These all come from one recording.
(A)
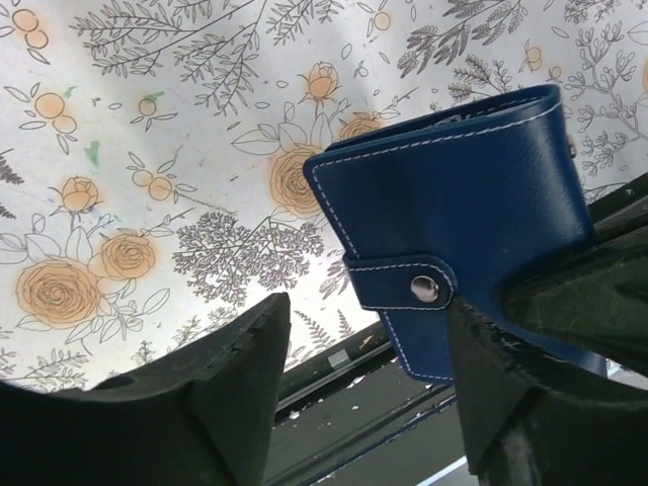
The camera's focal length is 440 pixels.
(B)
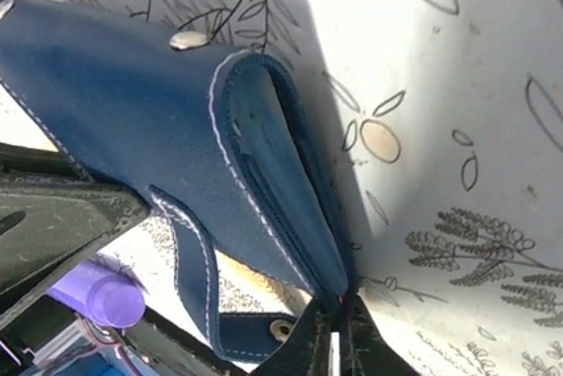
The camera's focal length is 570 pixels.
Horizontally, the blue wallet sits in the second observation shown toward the left.
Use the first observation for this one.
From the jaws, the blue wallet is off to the right as seen in the photo.
